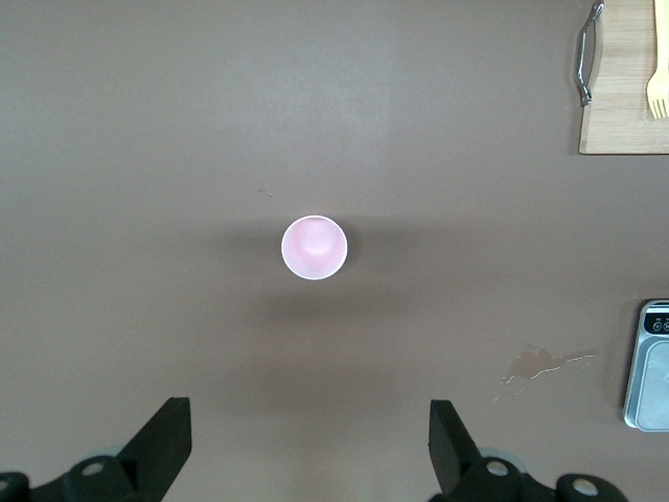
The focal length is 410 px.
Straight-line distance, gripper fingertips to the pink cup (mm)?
390
